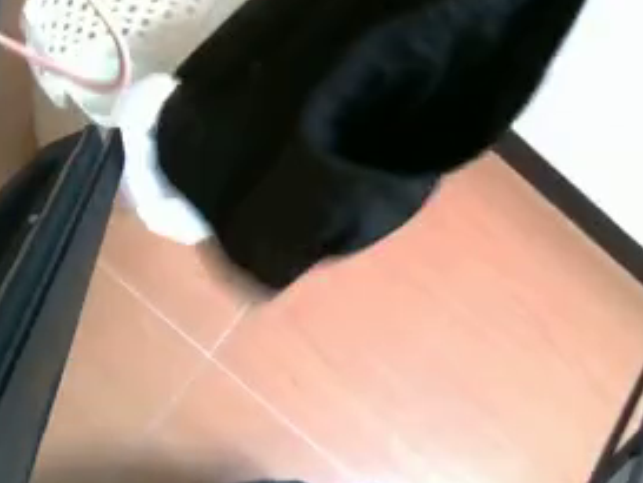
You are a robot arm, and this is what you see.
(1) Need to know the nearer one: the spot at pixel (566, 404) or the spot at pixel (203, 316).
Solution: The spot at pixel (203, 316) is nearer the lens.
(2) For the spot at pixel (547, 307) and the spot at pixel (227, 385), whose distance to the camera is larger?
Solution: The more distant is the spot at pixel (547, 307).
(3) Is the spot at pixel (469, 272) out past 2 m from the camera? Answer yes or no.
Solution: no
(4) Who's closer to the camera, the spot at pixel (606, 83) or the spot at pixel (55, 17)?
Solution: Should be the spot at pixel (55, 17).
